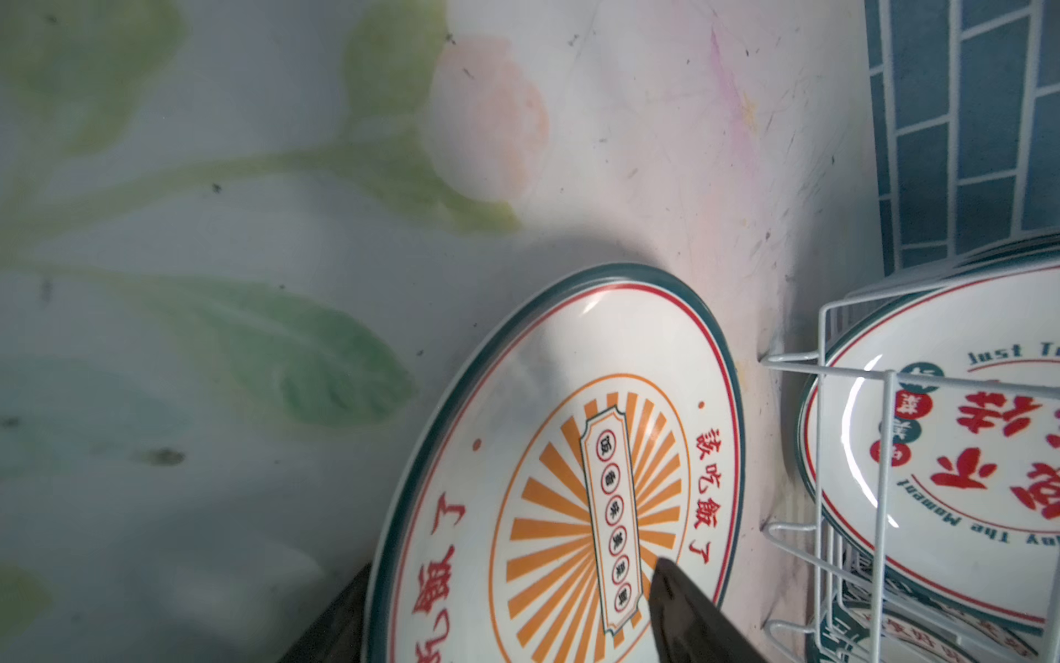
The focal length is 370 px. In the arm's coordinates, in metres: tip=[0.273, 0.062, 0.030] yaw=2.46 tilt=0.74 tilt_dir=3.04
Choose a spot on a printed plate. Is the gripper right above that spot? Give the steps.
Printed plate: at (576, 471)
Going straight down, the gripper lands at: (483, 553)
Gap right in the picture ≈ 0.038 m
Gap up in the picture ≈ 0.014 m
Picture right, in the arm's axes = (cos(yaw), sin(yaw)) = (cos(2.46), sin(2.46)) = (-0.777, 0.630)
Picture up, in the arm's axes = (-sin(yaw), cos(yaw)) = (-0.630, -0.777)
Move = gap right × picture right + gap up × picture up = 0.038 × (-0.777, 0.630) + 0.014 × (-0.630, -0.777) = (-0.038, 0.013) m
New position = tip + move = (0.273, 0.062) + (-0.038, 0.013) = (0.235, 0.075) m
Length of the move = √((-0.038)² + 0.013²) = 0.040 m
Lined up (within 0.02 m)? 0.040 ≥ 0.02, so no
